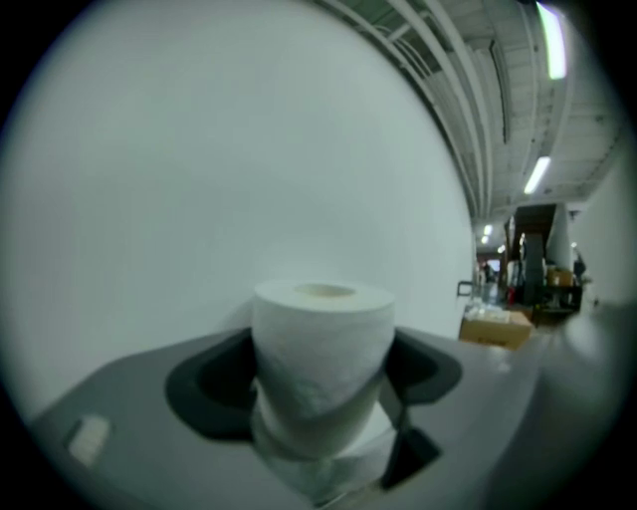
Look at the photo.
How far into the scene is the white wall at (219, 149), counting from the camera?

Maybe 9 centimetres.

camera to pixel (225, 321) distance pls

About 9 centimetres from the camera.

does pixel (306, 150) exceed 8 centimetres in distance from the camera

yes

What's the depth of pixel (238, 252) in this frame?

That's 10 centimetres.

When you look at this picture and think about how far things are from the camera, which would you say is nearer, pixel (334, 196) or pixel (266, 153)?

The nearer one is pixel (266, 153).

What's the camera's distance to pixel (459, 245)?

Looks like 77 centimetres.

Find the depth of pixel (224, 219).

Approximately 9 centimetres.

